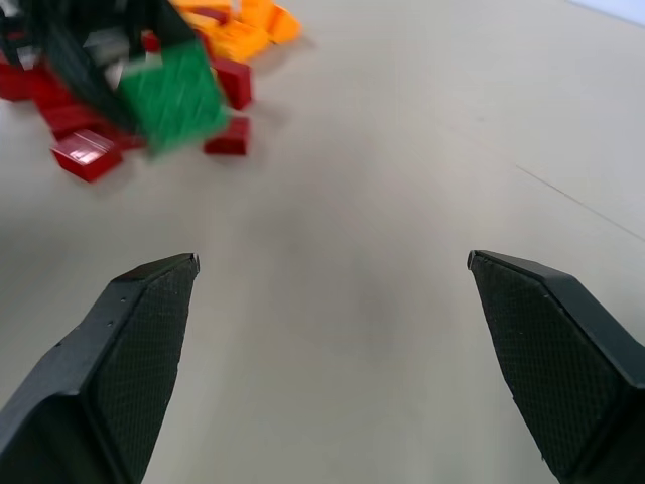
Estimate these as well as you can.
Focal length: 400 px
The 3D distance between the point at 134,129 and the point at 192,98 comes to 3.1 centimeters.
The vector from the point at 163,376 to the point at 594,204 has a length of 31.0 centimeters.
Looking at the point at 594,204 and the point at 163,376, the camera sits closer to the point at 163,376.
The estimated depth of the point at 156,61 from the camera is 18.1 centimeters.
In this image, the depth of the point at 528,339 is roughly 7.6 centimeters.
